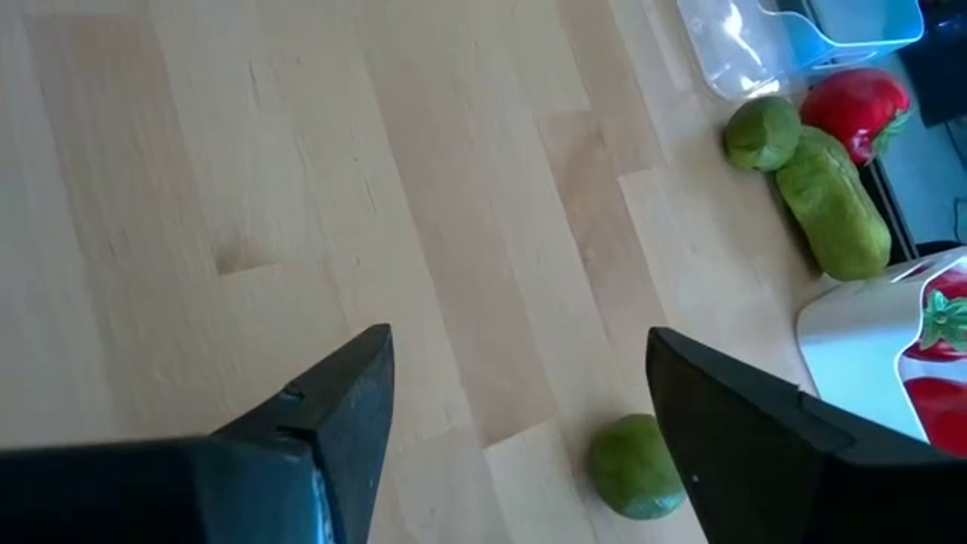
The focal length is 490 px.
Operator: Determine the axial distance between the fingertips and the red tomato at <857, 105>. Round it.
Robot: Approximately 28 centimetres.
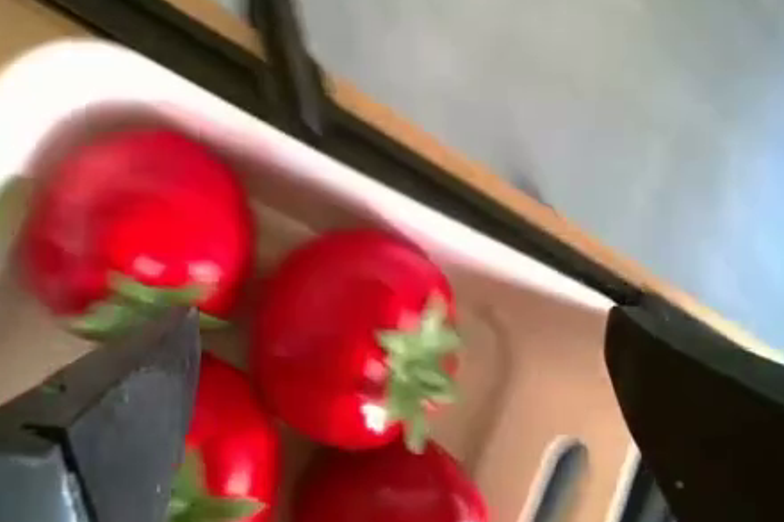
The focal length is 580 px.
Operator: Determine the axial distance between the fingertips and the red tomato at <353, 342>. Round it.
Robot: Approximately 6 centimetres.
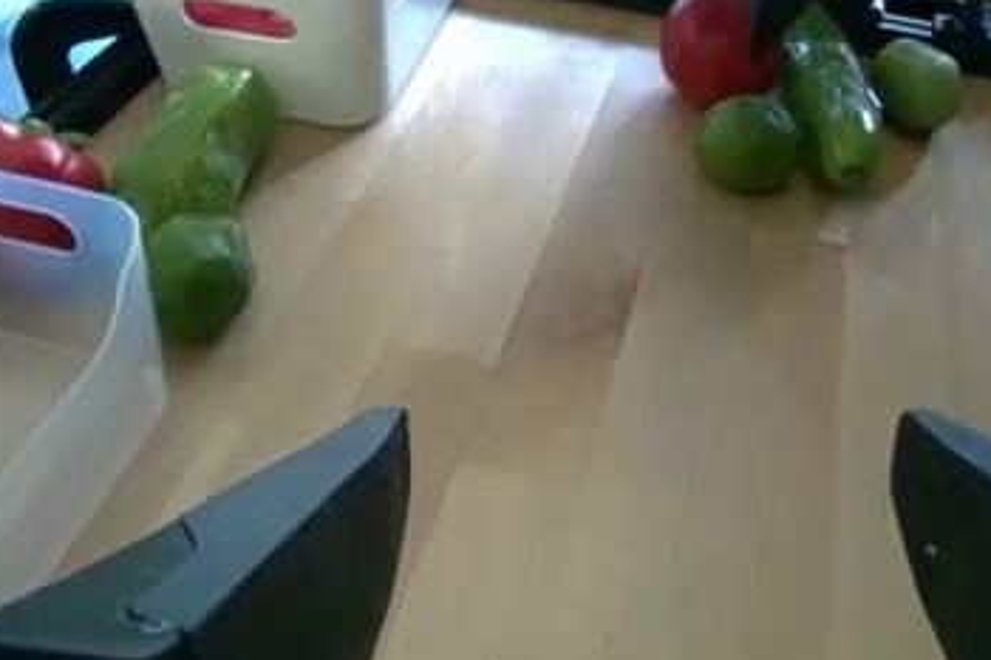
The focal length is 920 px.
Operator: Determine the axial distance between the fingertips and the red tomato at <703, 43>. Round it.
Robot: Approximately 41 centimetres.
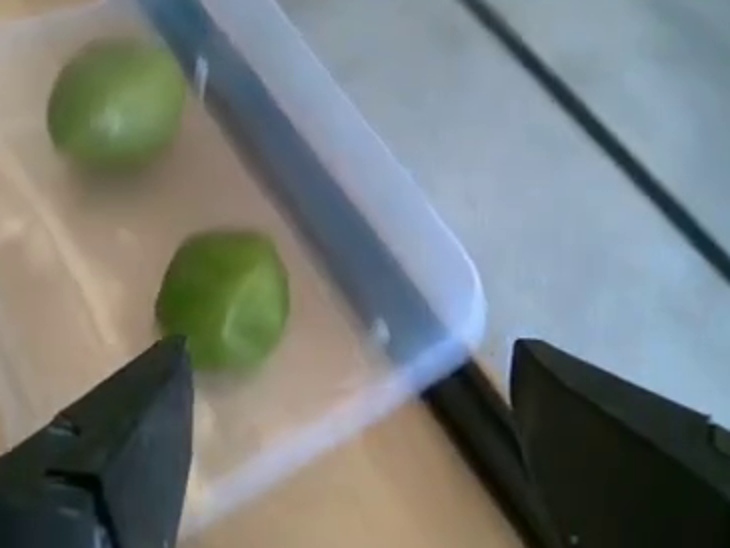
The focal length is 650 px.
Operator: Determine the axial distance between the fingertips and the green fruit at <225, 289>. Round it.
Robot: Approximately 11 centimetres.
